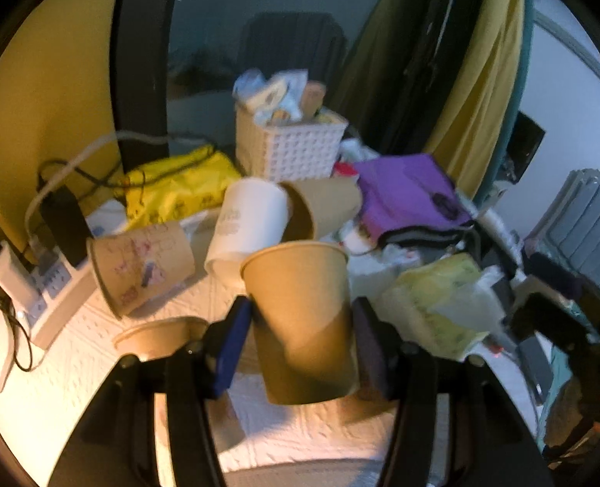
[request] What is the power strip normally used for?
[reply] Plugging in several electrical devices
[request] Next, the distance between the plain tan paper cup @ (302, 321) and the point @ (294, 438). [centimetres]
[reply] Somewhere around 11.1 cm.
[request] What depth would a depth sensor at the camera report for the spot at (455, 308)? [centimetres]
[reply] 16.4 cm, roughly.
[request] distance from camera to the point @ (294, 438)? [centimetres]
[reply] 13.2 cm from the camera.
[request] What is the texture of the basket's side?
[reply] It has a woven-looking surface with rows of small holes.
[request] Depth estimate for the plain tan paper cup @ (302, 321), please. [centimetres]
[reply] 10.6 cm, roughly.
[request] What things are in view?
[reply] Paper cups, a basket, a power strip, cables, bags, curtains
